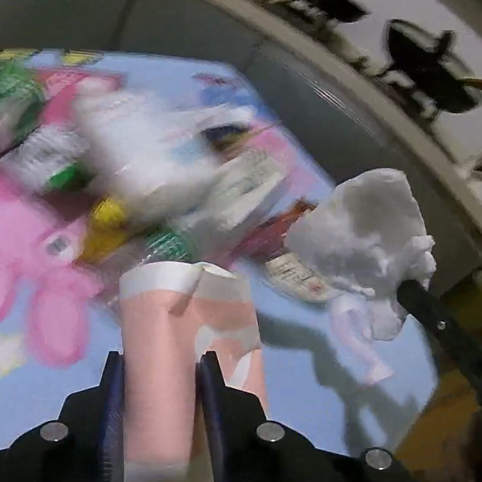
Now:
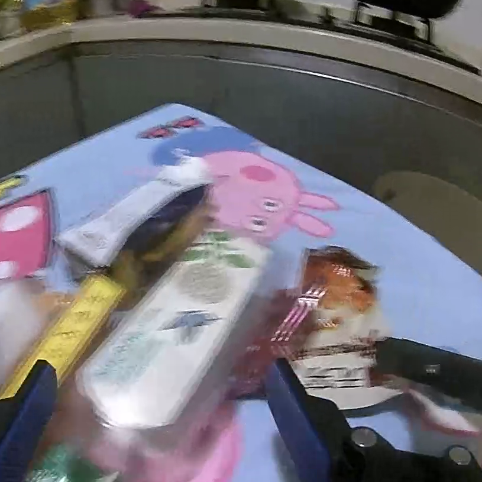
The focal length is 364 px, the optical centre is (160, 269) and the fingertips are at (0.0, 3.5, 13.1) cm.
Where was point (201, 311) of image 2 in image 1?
[254, 179]
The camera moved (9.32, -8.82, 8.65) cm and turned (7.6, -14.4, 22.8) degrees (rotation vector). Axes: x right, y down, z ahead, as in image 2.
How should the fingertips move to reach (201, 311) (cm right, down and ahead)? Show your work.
In image 1: (254, 179)
Lens distortion: small
Without the rotation = (254, 179) rotated by (-7.6, 14.4, -22.8) degrees = (316, 173)
Disparity in y = 173 - 311 = -138 px
Pixels from centre = 173 - 269 = -96 px
Depth = (focal length * move down - pixels from centre * move ahead) / disparity = (364 * (-8.82) - (-96) * 8.65) / (-138) = (-3210.48 - (-830.4)) / (-138) = -2380.08 / (-138) = 17.2 cm
Right of the camera = (x - centre x) * depth / focal length = (201 - 160) * 17.2 / 364 = 1.9 cm
Down from the camera = (y - centre y) * depth / focal length = (311 - 269) * 17.2 / 364 = 2.0 cm
Offset = (right, down, depth) - fingertips = (1.9, 2.0, 17.2) - (0.0, 3.5, 13.1) = (1.9, -1.5, 4.1) cm
Between the fingers? no
